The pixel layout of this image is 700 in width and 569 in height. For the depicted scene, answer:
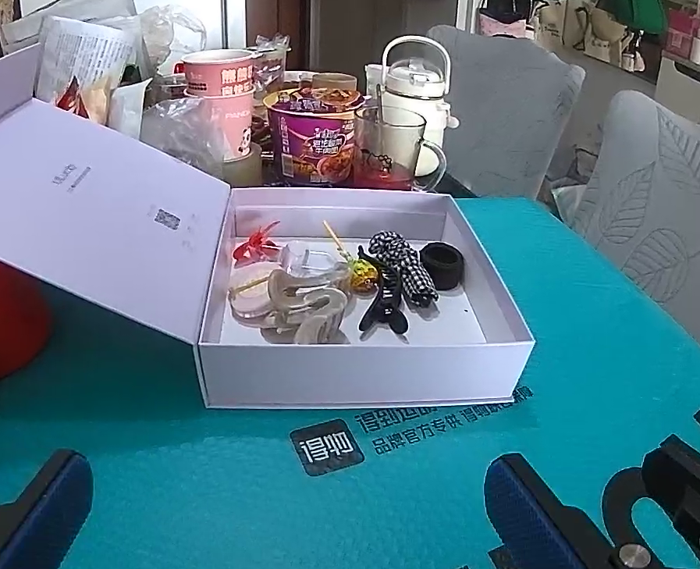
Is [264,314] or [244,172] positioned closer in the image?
[264,314]

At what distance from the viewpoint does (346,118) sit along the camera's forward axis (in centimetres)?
57.5

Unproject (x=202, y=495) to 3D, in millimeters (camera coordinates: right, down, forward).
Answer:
(-85, 125, 254)

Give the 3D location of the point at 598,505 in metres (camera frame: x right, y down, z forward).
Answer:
(0.172, 0.142, 0.266)

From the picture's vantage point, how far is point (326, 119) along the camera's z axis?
0.565m

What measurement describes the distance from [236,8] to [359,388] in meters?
0.985

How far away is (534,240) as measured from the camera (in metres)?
0.530

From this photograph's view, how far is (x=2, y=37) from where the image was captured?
0.471m

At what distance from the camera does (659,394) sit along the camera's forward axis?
1.154 ft

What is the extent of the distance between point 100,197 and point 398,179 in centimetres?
35.5

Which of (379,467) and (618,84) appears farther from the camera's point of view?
(618,84)

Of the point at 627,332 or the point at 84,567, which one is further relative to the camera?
the point at 627,332

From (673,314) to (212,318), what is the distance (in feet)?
1.847

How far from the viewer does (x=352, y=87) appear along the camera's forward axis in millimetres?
866

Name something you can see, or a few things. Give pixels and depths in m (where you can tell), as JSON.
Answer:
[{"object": "black hair band", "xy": [443, 264]}, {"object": "red clip", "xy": [252, 247], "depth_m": 0.431}, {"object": "noodle bowl", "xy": [314, 133], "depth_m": 0.576}, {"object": "white box", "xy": [365, 368], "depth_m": 0.301}, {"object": "checked bow", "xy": [400, 258], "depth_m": 0.430}, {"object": "white kettle", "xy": [416, 87], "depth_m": 0.597}]

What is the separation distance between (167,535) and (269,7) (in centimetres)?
406.6

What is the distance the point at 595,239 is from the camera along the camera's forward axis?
62.7 cm

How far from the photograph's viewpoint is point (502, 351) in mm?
307
